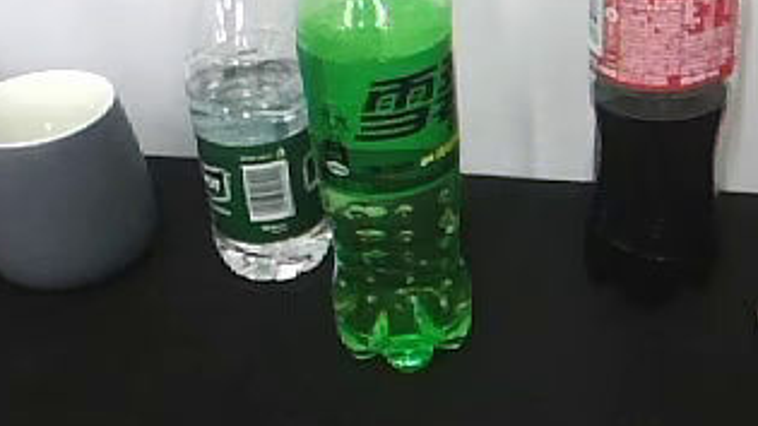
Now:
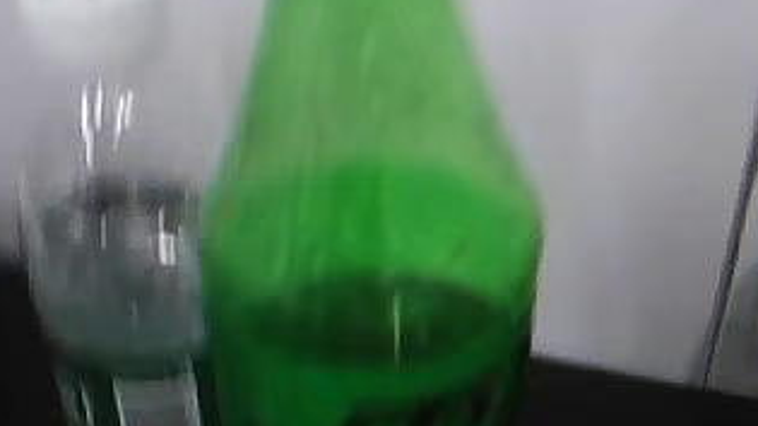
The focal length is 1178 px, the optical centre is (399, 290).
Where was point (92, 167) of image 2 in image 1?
[223, 40]
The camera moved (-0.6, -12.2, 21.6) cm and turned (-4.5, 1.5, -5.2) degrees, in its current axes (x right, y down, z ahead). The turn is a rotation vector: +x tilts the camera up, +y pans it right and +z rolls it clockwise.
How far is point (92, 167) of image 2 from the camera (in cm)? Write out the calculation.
Match in image 1: (223, 40)
Lens distortion: small
With the camera's turn undone = (223, 40) rotated by (4.5, -1.5, 5.2) degrees = (216, -77)
Disparity in y = -77 - 167 = -244 px
Pixels from centre = -77 - 290 = -367 px
Depth = (focal length * move down - pixels from centre * move ahead) / disparity = (1178 * (-12.2) - (-367) * 21.6) / (-244) = (-14371.6 - (-7927.2)) / (-244) = -6444.4 / (-244) = 26.4 cm
